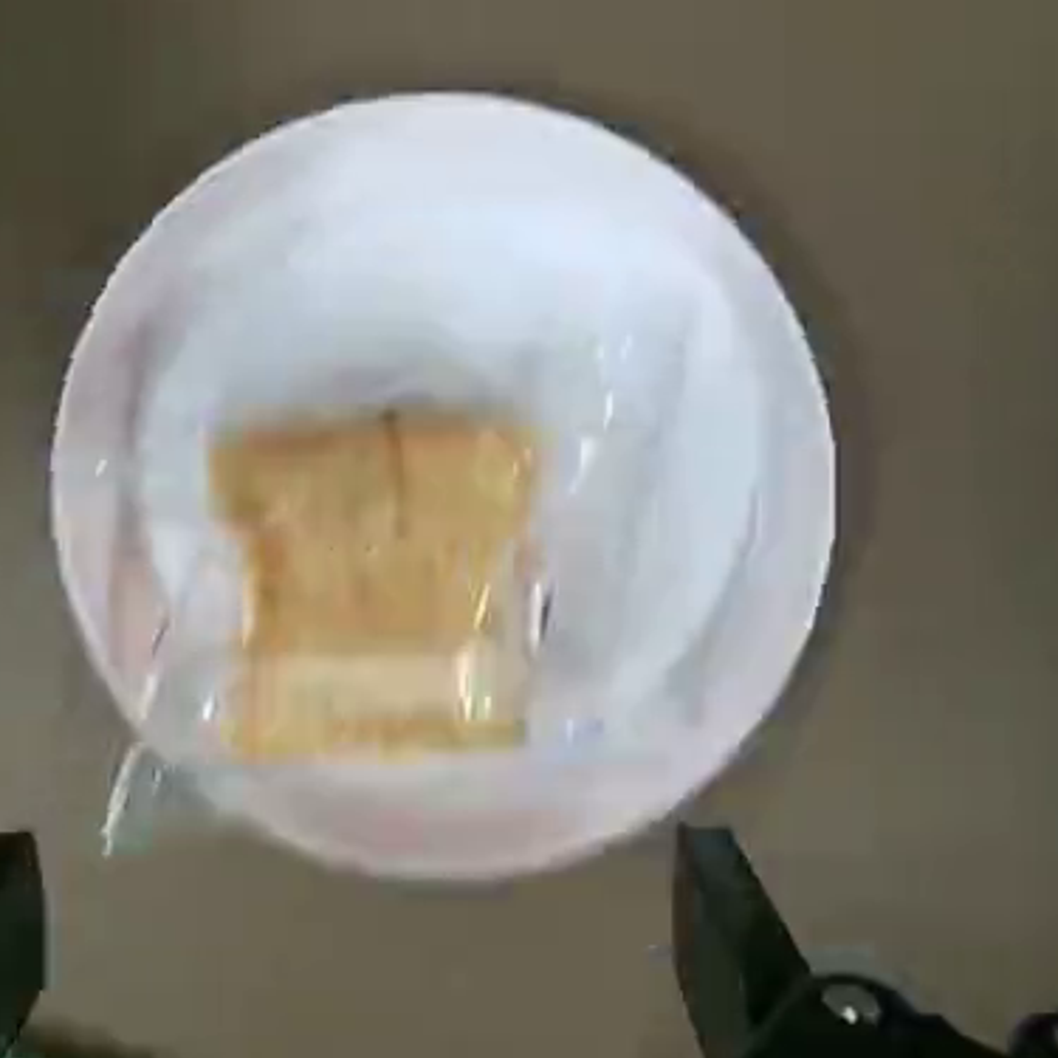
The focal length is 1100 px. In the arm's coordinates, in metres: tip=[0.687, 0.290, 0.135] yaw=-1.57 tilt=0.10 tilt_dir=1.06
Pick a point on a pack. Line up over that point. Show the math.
Pack: pixel (365, 574)
Where the gripper would land: (437, 638)
Gap right in the image ≈ -0.017 m
Gap up in the image ≈ 0.016 m
Image right, in the arm's axes = (cos(yaw), sin(yaw)) = (cos(-1.57), sin(-1.57)) = (0.001, -1.000)
Image up, in the arm's axes = (-sin(yaw), cos(yaw)) = (1.000, 0.001)
Move = gap right · image right + gap up · image up = -0.017 · (0.001, -1.000) + 0.016 · (1.000, 0.001) = (0.016, 0.017) m
New position = tip + move = (0.687, 0.290) + (0.016, 0.017) = (0.703, 0.307) m
Length of the move = √(0.016² + 0.017²) = 0.023 m
Lined up already (within 0.02 m)? 0.023 ≥ 0.02, so no
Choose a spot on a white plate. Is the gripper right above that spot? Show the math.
White plate: pixel (706, 337)
Where the gripper would land: (437, 638)
Gap right in the image ≈ 0.066 m
Gap up in the image ≈ 0.075 m
Image right, in the arm's axes = (cos(yaw), sin(yaw)) = (cos(-1.57), sin(-1.57)) = (0.001, -1.000)
Image up, in the arm's axes = (-sin(yaw), cos(yaw)) = (1.000, 0.001)
Move = gap right · image right + gap up · image up = 0.066 · (0.001, -1.000) + 0.075 · (1.000, 0.001) = (0.075, -0.066) m
New position = tip + move = (0.687, 0.290) + (0.075, -0.066) = (0.762, 0.224) m
Length of the move = √(0.075² + (-0.066)²) = 0.100 m
Lined up (within 0.02 m)? 0.100 ≥ 0.02, so no
